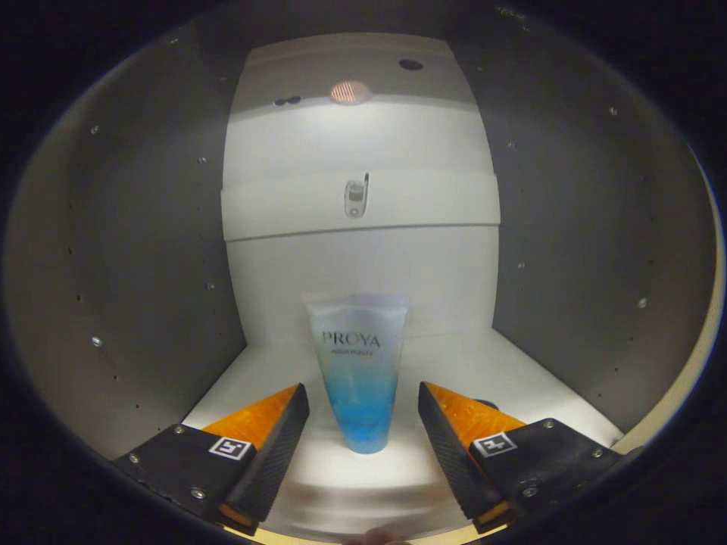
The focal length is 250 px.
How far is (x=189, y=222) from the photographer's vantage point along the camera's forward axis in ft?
0.658

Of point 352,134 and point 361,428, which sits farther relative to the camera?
point 352,134

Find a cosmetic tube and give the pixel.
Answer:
(358, 371)

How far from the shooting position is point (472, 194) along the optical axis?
0.875ft

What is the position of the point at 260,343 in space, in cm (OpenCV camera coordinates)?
(-13.9, 10.8, 30.3)

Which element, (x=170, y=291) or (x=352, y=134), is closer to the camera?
(x=170, y=291)

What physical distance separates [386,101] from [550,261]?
29.2 cm

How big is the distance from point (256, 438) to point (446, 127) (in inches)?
14.87

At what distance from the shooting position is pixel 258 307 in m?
0.288

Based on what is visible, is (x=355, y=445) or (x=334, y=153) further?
(x=334, y=153)

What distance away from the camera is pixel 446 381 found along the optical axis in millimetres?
205

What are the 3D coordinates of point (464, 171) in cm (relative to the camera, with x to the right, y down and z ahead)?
(12.2, -14.3, 26.3)

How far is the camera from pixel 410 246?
0.276 metres

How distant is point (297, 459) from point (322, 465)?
0.73 inches

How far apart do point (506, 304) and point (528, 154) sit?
8.22 inches

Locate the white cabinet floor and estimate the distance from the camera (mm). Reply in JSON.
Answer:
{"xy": [527, 386], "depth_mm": 169}

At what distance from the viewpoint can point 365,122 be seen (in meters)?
0.252

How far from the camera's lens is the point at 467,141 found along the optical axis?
0.258 meters

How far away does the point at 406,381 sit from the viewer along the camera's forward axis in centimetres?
21.6
